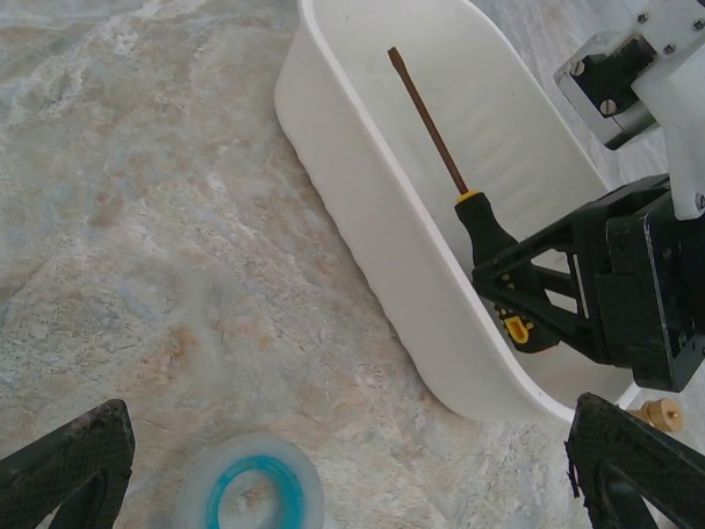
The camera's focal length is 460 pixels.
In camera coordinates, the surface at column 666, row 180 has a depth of one hundred ninety millimetres.
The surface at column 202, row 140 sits two hundred twenty millimetres from the camera.
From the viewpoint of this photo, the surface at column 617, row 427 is eighty millimetres away.
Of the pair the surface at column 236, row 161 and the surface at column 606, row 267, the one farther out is the surface at column 236, row 161.
